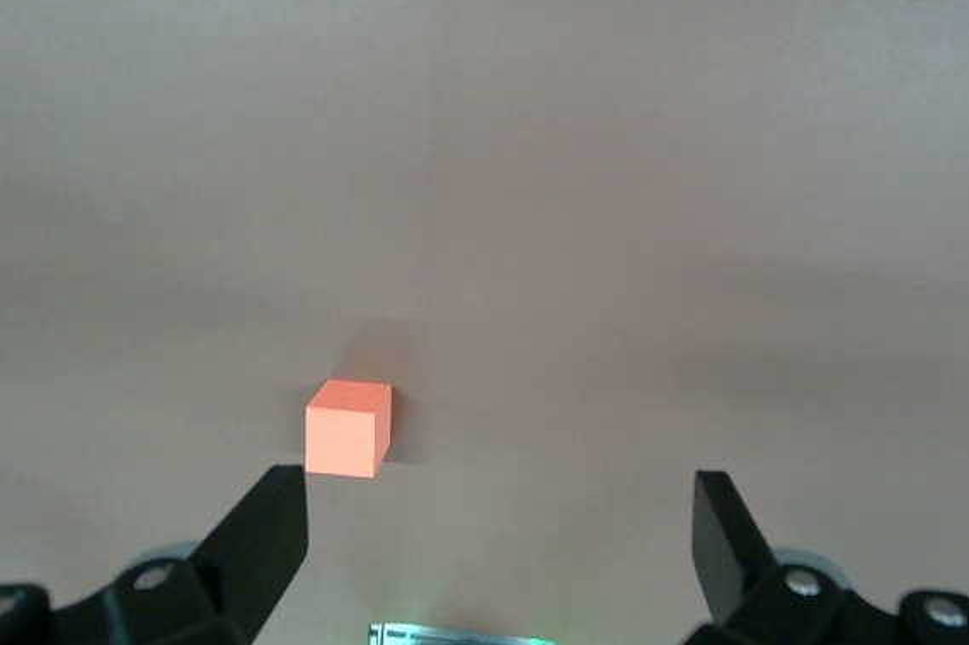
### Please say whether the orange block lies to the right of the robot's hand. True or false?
false

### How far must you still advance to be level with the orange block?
38.7 centimetres

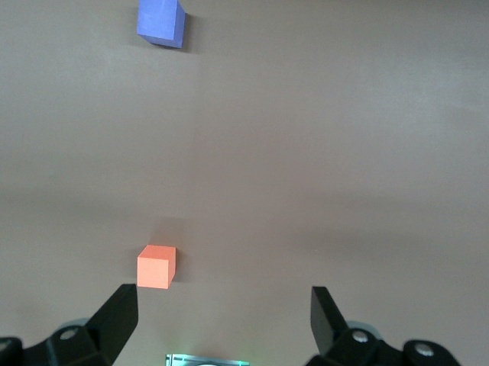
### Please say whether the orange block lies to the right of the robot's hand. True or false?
false

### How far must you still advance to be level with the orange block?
38.7 centimetres

